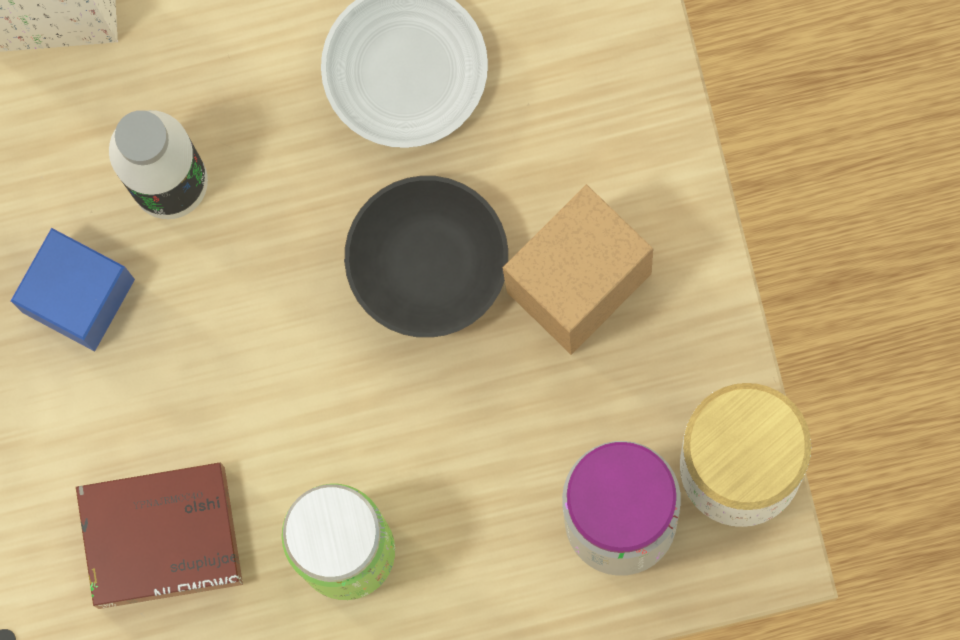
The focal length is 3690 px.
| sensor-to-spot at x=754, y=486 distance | 2.1m |
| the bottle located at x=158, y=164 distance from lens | 2.2m |
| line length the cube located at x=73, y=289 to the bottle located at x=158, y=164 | 0.1m |
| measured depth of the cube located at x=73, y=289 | 2.2m |
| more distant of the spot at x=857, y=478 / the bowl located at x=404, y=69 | The spot at x=857, y=478 |
